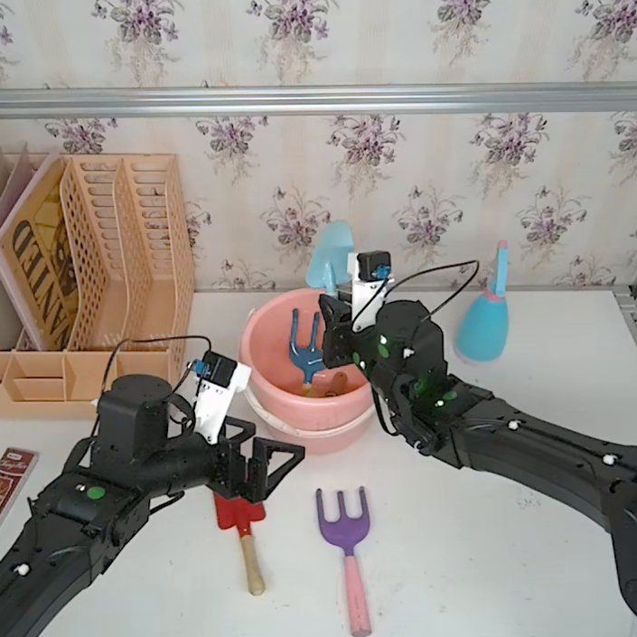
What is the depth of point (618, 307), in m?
1.222
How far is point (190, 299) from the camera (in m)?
1.204
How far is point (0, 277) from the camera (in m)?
0.906
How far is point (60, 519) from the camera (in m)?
0.555
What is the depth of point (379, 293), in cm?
71.6
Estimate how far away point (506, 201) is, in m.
1.141
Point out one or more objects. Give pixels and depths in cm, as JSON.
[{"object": "purple fork pink handle", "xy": [344, 531], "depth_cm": 91.5}, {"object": "yellow vintage magazine", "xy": [37, 254], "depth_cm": 97.0}]
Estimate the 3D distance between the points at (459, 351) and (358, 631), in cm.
50.4
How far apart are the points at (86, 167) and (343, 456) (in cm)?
62.4
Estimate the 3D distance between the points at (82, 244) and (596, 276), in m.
0.943
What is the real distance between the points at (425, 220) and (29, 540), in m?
0.870
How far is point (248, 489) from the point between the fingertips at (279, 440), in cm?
9.9
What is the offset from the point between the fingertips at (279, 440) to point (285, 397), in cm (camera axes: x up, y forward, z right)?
4.5, 8.8, 0.4
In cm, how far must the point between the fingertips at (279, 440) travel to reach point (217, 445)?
10.4
